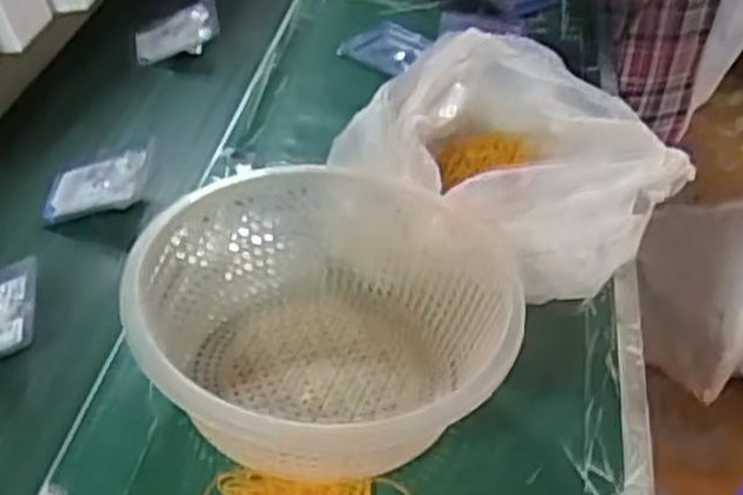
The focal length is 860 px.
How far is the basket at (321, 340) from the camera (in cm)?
63.5
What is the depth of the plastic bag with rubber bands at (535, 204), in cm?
78.0
